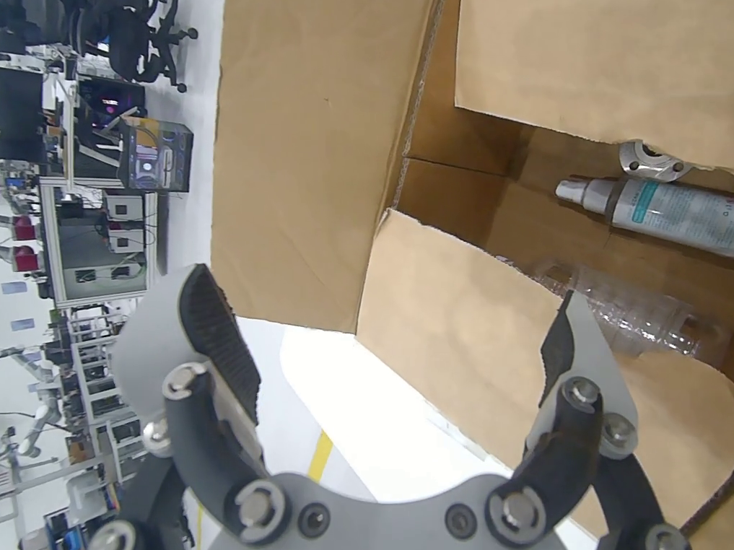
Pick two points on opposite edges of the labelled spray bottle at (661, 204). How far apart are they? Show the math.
Actual size: about 3.8 cm
Edge pixels: (654, 236), (667, 183)
Size in pixels = sqrt((667 - 654)^2 + (236 - 183)^2) = 55 px
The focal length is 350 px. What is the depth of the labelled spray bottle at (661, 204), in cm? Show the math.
Distance from the camera = focal length * actual size / size in pixels = 350 * 3.8 / 55 = 24.2 cm
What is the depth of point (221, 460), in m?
0.069
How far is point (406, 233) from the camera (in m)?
0.239
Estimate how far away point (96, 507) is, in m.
3.832
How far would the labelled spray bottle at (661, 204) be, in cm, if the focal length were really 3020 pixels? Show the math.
Distance from the camera = focal length * actual size / size in pixels = 3020 * 3.8 / 55 = 208.7 cm
